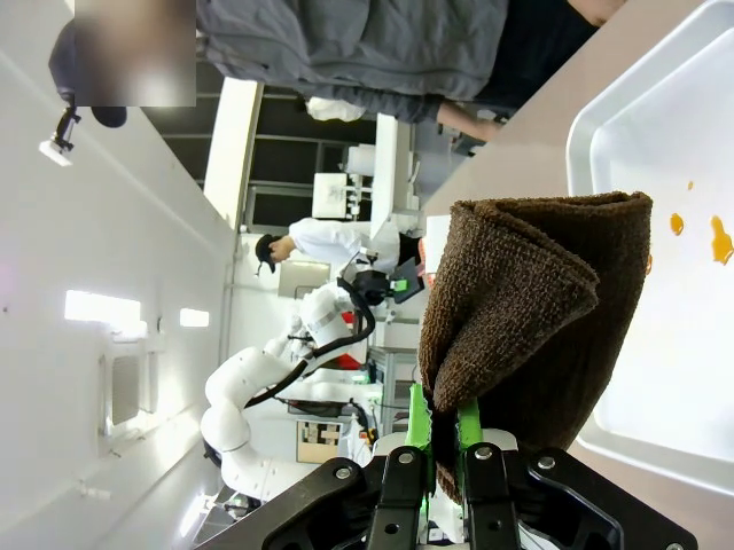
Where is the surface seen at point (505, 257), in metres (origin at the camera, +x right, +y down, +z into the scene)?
(0.040, -0.008, 0.110)

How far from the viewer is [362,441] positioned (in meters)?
2.495

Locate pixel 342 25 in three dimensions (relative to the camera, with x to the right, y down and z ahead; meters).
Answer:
(-0.029, -0.412, 0.570)

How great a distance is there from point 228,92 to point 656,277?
5.864m

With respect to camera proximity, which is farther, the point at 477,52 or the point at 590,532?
the point at 477,52

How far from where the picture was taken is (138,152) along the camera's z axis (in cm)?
272.4

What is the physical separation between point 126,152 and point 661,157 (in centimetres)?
305.7

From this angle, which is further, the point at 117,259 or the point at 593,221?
the point at 117,259

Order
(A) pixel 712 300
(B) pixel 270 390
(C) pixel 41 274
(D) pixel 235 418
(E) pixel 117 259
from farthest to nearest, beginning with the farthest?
(E) pixel 117 259 → (C) pixel 41 274 → (B) pixel 270 390 → (D) pixel 235 418 → (A) pixel 712 300

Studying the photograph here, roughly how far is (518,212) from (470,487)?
0.246 ft

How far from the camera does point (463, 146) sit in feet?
7.541

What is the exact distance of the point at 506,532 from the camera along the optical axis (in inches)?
2.98

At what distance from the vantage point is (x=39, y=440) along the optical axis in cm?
158.3

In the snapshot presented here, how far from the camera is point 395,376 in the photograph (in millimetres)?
2365

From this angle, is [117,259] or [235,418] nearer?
[235,418]

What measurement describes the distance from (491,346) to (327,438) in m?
3.226

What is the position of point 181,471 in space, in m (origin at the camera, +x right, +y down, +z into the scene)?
(-1.797, 1.846, 3.669)

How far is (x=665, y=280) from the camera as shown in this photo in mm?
294

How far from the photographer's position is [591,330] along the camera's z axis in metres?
0.129

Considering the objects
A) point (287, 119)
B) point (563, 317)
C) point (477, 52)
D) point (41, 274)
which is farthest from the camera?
point (287, 119)

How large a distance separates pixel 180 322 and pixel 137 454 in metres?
1.498

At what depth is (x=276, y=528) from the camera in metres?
0.084

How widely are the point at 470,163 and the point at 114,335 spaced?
2.650 meters
